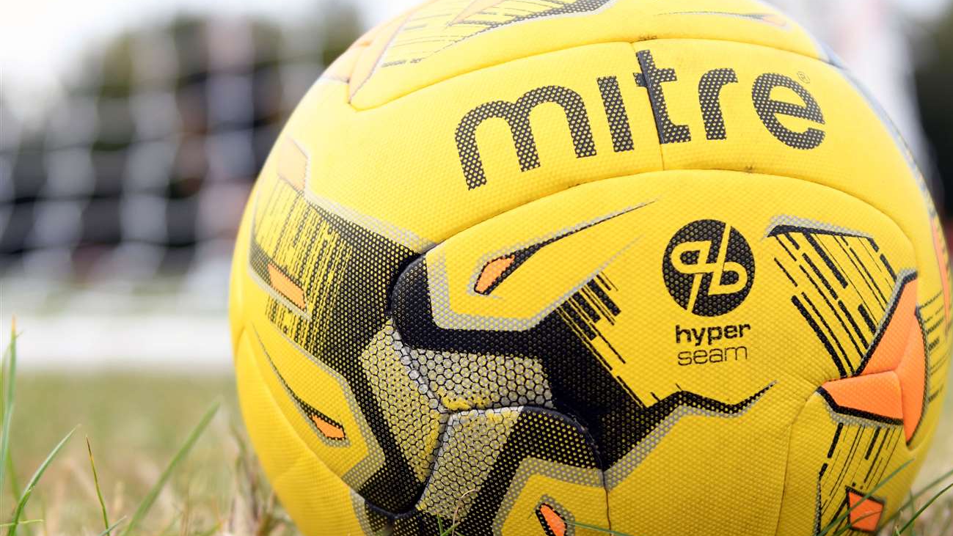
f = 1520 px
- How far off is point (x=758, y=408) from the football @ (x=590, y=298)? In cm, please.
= 6.2
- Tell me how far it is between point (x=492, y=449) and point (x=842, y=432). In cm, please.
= 11.0
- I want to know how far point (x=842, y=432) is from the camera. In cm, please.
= 47.7
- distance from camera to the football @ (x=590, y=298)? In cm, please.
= 45.2
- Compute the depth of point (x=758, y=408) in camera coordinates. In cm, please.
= 46.1
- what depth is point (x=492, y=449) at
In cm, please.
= 45.8
